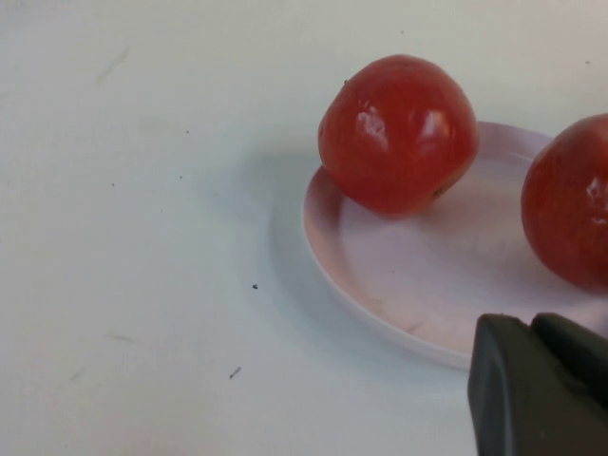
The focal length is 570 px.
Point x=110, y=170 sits 0.365 meters from the camera.
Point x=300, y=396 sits 0.244 meters from the camera.
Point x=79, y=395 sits 0.245 meters from the camera.
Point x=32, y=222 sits 0.328 meters from the camera.
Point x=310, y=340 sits 0.266 meters from the camera.
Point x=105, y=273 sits 0.299 meters from the camera.
